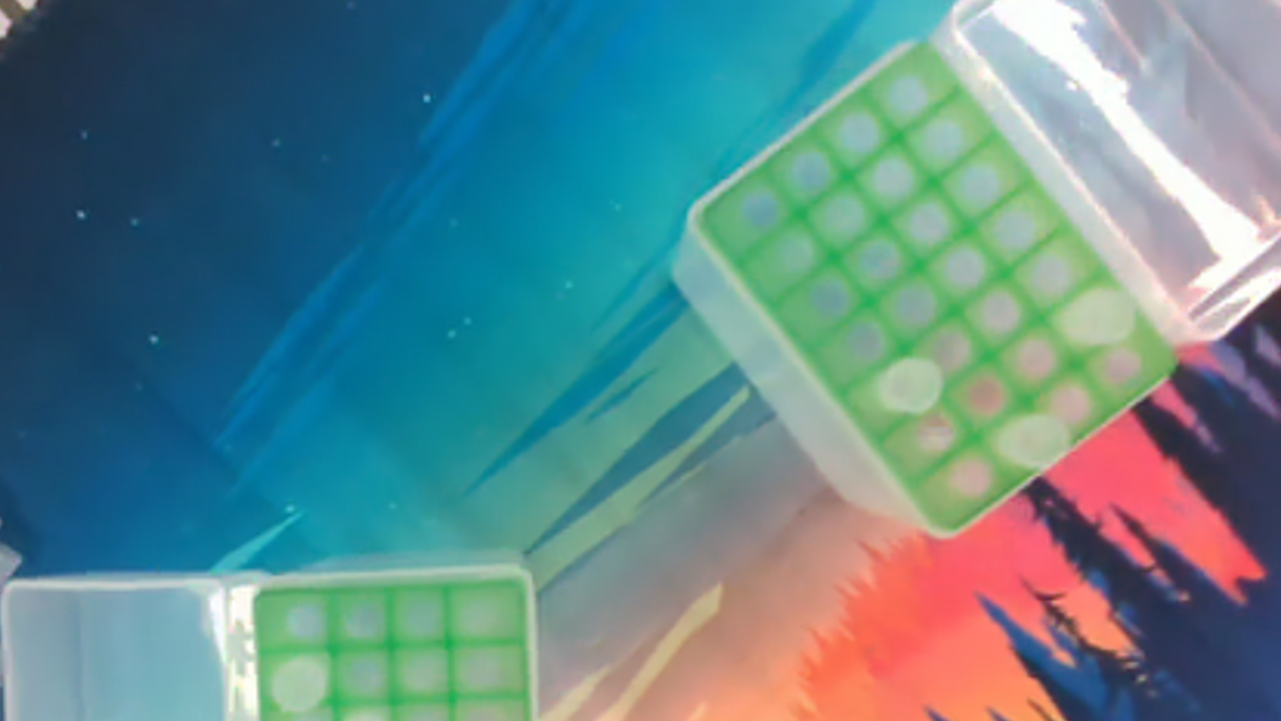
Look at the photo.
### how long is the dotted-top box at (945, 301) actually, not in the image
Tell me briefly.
At its longest, the dotted-top box at (945, 301) measures roughly 12.0 cm.

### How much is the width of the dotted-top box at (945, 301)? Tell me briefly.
The dotted-top box at (945, 301) is approximately 8.5 cm in width.

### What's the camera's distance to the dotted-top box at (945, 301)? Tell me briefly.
The range from the camera to the dotted-top box at (945, 301) is 41.5 cm.

